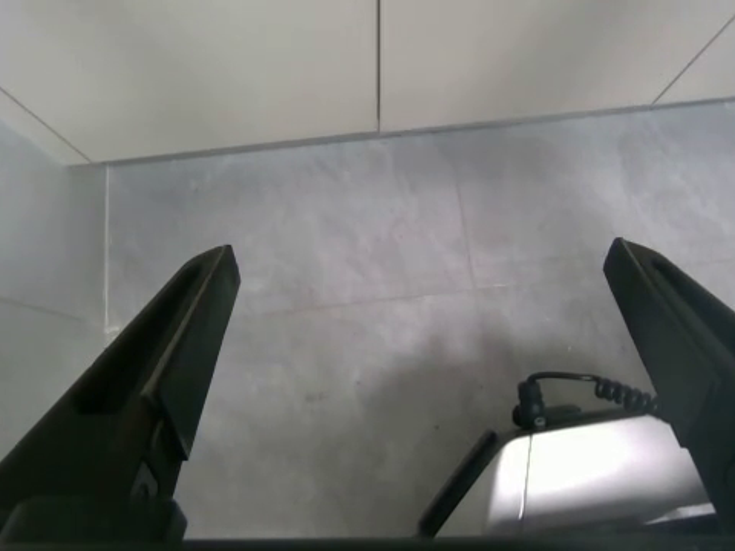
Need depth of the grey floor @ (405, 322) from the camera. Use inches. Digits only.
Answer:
30.3
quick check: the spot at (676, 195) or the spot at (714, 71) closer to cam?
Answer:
spot at (714, 71)
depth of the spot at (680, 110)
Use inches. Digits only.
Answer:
33.2
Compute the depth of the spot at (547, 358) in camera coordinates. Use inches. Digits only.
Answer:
29.6
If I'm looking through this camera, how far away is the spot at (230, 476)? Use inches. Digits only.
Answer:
28.0
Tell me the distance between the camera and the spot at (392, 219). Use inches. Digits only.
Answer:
31.5
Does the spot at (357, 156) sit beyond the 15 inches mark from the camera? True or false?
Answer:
True.
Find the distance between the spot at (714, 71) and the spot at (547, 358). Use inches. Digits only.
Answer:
17.9
